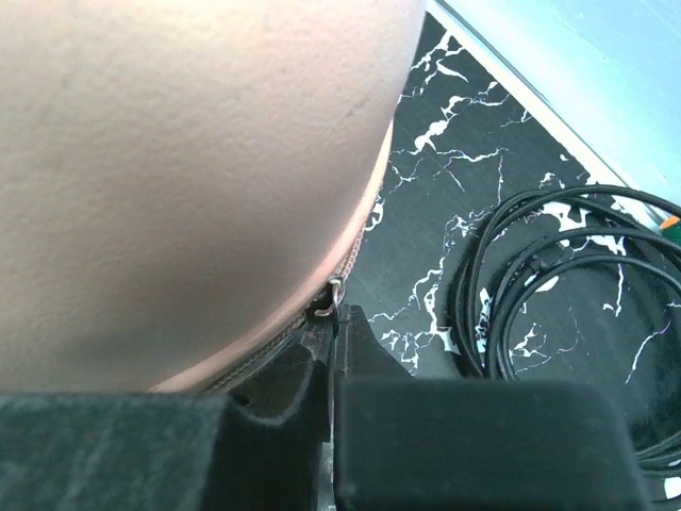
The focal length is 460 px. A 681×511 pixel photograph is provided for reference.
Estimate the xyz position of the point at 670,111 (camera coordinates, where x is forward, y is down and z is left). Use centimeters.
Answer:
(27.0, -8.8, -20.1)

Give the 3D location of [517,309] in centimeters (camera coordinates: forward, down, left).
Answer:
(25.0, 3.0, -9.8)

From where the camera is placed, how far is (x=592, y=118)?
303mm

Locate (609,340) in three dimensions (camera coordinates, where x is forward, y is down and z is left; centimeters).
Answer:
(26.0, 4.9, -15.7)

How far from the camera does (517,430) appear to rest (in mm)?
31

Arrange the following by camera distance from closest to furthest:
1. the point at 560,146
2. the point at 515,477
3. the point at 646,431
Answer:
the point at 515,477
the point at 646,431
the point at 560,146

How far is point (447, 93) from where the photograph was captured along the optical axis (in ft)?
0.976

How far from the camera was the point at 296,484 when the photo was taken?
0.199 ft

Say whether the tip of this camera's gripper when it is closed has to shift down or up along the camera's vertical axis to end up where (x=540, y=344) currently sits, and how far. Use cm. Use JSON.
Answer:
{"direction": "down", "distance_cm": 3.1}

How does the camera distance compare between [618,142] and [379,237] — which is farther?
[618,142]

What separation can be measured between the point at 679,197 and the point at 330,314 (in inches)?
11.22

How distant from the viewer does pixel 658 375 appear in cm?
25.8

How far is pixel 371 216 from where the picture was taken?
0.262 metres

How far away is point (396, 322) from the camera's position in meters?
0.244

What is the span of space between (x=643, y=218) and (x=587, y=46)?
0.115 metres

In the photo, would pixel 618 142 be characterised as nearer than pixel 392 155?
No

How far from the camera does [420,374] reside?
237 mm

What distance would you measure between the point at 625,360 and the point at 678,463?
5.7 centimetres

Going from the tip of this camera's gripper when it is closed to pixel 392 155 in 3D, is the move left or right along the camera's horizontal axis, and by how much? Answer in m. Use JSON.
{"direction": "right", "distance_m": 0.032}

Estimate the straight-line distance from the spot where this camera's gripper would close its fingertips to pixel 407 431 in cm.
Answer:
11.8

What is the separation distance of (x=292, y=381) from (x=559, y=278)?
0.231 meters

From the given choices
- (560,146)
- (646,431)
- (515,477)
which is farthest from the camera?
(560,146)

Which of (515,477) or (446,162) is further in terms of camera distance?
(446,162)

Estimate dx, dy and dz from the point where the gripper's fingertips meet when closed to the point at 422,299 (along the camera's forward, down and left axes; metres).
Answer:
(0.101, 0.005, -0.046)

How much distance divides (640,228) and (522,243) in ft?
0.252

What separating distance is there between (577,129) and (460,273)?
14.2 centimetres

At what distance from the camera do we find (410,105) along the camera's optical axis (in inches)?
11.41
